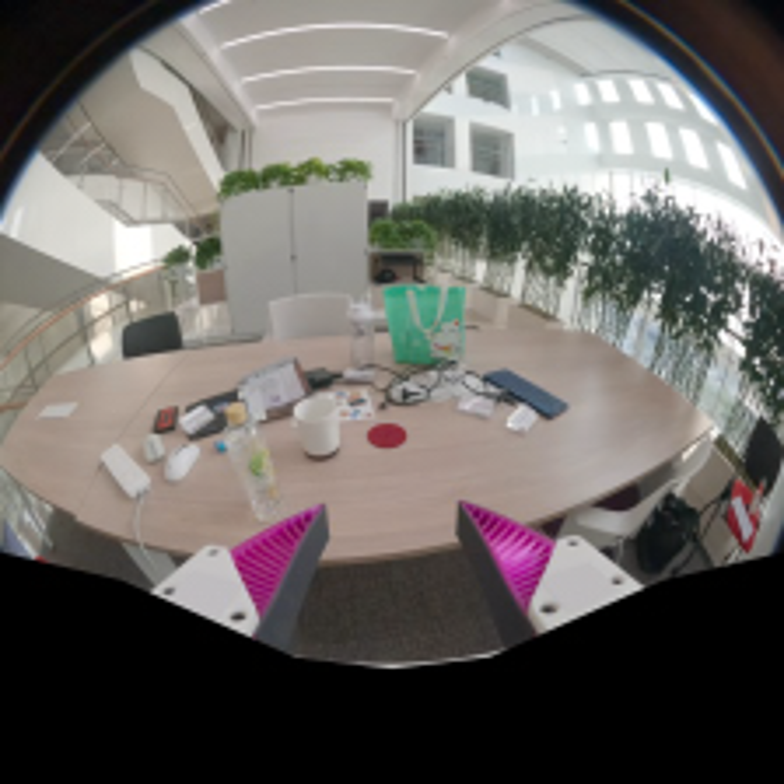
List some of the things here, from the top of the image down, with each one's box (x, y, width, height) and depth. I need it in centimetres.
- green tote bag: [385, 287, 81, 77], 95.5 cm
- white chair: [270, 294, 84, 46], 130.3 cm
- clear plastic bottle: [350, 294, 24, 77], 89.3 cm
- clipboard: [238, 357, 74, 63], 83.5 cm
- dark blue keyboard: [483, 371, 84, 49], 85.0 cm
- white mug: [290, 396, 50, 62], 63.9 cm
- clear plastic bottle: [224, 420, 56, 102], 38.8 cm
- red round coaster: [368, 424, 38, 24], 69.2 cm
- white chair: [560, 438, 150, 122], 47.7 cm
- white computer mouse: [164, 444, 36, 39], 52.4 cm

